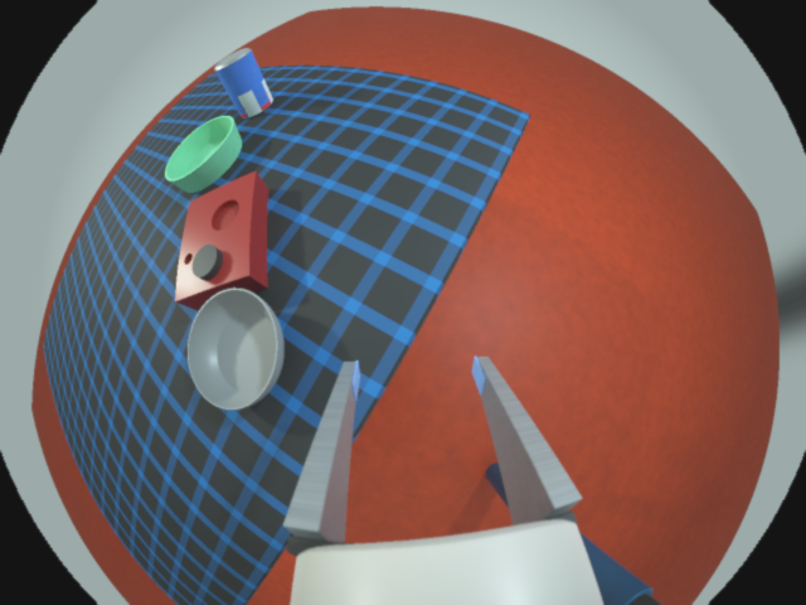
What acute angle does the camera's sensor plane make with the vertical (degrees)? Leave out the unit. 74
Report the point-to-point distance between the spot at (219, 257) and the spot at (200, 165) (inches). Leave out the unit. 7
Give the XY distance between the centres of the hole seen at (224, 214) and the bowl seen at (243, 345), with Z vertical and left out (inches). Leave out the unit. 6
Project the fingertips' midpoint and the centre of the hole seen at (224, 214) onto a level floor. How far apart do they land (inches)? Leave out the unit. 10
